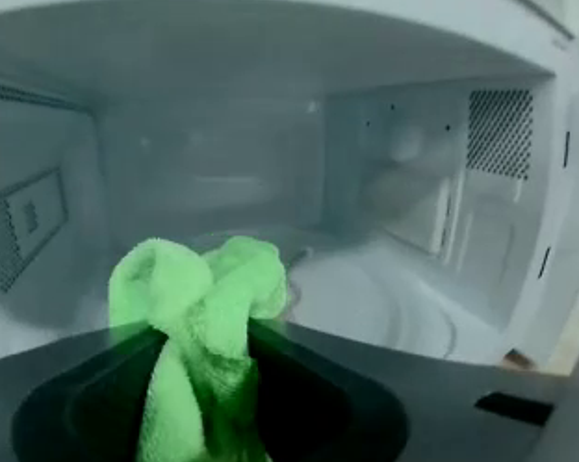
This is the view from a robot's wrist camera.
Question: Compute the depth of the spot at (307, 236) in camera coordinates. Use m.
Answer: It's roughly 0.37 m from the lens.

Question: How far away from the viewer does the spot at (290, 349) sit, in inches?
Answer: It's roughly 3 in from the lens.

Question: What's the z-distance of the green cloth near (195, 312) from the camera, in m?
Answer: 0.09 m from the camera.

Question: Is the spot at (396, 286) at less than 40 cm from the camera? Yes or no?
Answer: Yes

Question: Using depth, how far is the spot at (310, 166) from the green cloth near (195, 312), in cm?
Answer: Roughly 32 cm.

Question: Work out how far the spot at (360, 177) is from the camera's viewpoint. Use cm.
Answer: 32 cm.

